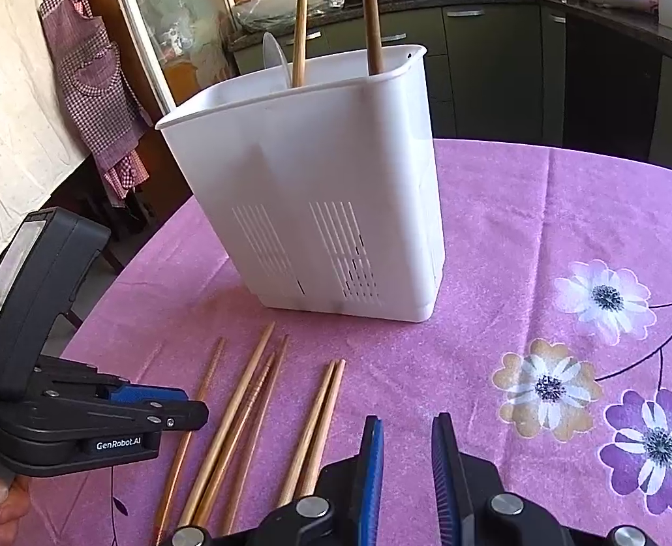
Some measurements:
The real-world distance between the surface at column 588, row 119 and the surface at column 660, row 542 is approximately 133.9cm.
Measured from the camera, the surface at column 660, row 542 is 10.7cm away.
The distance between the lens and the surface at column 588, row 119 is 107.2cm.
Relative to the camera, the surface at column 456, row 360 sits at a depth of 22.0cm.
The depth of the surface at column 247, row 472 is 20.4cm.
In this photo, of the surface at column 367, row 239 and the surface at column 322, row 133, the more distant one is the surface at column 367, row 239.
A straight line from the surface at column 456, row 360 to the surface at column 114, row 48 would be 135.0cm long.
